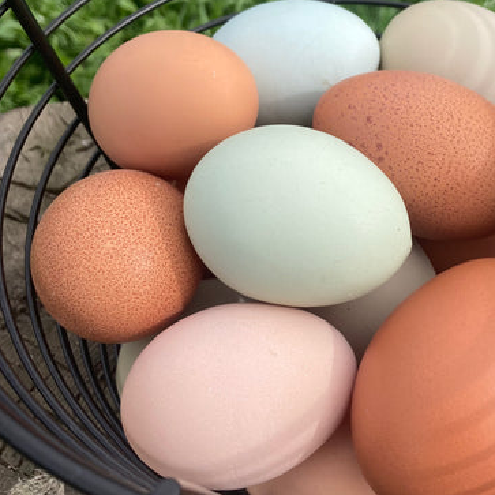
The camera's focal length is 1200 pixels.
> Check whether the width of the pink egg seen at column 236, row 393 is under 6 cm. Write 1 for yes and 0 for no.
1
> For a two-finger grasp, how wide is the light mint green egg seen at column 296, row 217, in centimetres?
4.1 cm
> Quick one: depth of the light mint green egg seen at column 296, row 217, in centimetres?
27.3 cm
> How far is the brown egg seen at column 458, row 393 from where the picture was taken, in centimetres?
25.6 cm
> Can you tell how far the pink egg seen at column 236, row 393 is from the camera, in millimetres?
264 mm
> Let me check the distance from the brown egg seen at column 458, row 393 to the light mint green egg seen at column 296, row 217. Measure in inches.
2.1 in
